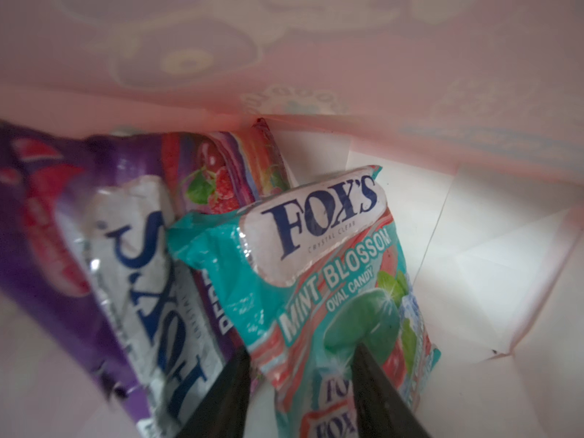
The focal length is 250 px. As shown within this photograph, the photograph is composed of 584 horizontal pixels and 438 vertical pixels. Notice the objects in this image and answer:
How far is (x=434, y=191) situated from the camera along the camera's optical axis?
14.6 centimetres

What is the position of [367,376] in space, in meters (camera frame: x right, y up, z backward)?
(0.024, -0.046, -0.076)

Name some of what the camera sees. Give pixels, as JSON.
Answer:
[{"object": "purple snack", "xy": [69, 246]}]

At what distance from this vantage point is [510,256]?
14.3cm

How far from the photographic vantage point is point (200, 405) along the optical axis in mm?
67

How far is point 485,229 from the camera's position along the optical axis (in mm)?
145

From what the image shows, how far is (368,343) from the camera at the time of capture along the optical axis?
10.0 cm

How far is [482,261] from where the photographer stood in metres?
0.150

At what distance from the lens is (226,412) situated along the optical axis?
0.221 feet

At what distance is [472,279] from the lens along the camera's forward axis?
0.505ft

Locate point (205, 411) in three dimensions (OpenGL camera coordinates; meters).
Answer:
(-0.022, -0.047, -0.065)
